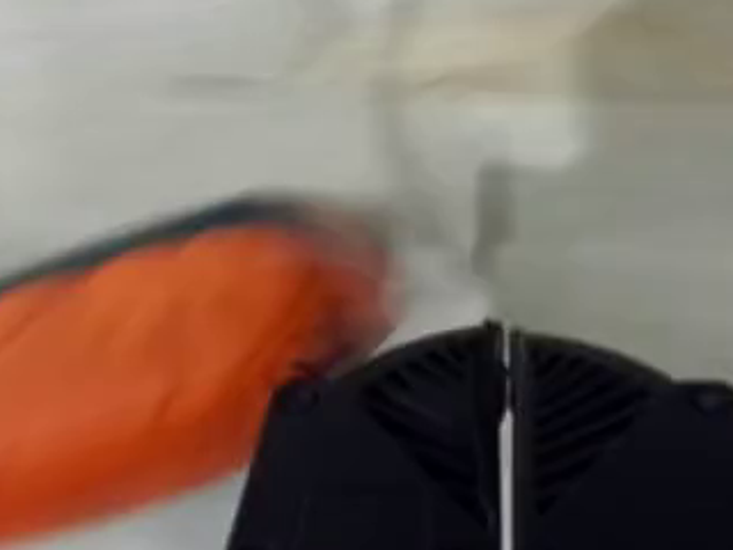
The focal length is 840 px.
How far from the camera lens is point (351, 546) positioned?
13.4cm

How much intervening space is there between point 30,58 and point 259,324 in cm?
13.5

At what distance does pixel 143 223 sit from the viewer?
324 mm

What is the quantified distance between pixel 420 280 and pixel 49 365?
121 millimetres

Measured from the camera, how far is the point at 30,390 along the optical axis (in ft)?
0.848

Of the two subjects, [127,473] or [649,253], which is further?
[649,253]

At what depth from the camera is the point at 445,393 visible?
17.1 cm

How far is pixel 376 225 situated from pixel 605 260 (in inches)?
3.23

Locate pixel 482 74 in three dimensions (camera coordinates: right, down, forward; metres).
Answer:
(0.039, -0.067, 0.276)

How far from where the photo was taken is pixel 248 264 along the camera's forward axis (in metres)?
0.274

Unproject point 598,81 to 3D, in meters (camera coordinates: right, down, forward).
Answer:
(0.076, -0.064, 0.267)

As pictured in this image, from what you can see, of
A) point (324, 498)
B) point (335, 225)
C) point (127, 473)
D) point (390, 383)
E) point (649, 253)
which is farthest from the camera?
point (335, 225)

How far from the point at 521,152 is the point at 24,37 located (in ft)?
0.580

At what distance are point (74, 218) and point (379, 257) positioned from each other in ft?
0.376

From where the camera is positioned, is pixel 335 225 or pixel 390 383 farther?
pixel 335 225

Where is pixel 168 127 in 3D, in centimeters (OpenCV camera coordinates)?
(-6.8, -5.2, 30.9)

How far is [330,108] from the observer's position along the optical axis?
0.959ft

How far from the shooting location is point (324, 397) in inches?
6.60

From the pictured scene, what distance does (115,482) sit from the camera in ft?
0.840

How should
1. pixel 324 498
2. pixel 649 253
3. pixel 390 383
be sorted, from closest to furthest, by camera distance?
1. pixel 324 498
2. pixel 390 383
3. pixel 649 253

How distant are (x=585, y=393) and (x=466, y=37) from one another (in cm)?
15.0

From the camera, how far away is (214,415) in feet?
0.819
